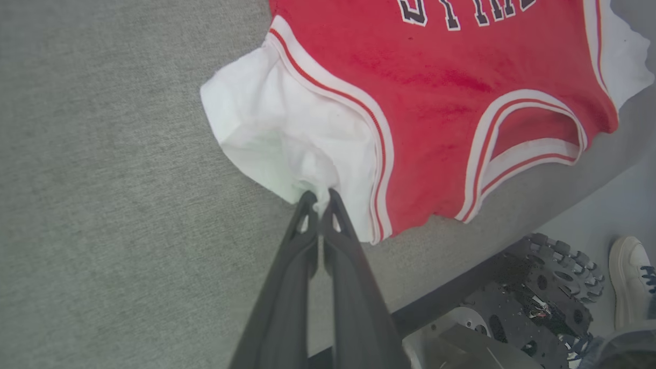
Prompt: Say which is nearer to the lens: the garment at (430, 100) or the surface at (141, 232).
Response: surface at (141, 232)

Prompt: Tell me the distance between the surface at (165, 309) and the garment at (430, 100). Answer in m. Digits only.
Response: 0.205

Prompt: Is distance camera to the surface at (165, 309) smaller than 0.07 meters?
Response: no

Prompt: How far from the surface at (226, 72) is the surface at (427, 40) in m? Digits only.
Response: 0.143

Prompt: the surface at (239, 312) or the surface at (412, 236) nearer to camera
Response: surface at (239, 312)

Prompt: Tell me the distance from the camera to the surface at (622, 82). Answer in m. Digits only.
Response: 0.249

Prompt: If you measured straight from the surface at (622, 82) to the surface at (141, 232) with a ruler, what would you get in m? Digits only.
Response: 0.441

